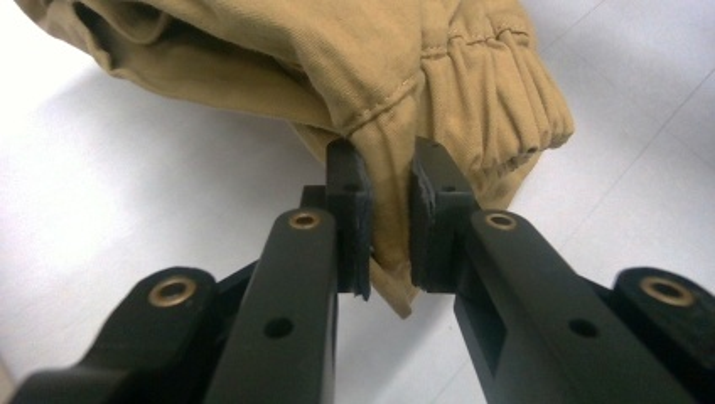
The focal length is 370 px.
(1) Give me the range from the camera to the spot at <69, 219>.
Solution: 17.0 cm
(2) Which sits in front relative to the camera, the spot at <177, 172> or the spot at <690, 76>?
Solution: The spot at <177, 172>
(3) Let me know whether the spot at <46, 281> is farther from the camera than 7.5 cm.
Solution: Yep
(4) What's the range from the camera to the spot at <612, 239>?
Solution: 20.7 cm
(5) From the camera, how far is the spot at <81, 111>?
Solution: 19.0 cm
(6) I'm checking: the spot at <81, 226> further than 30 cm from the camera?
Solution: Nope
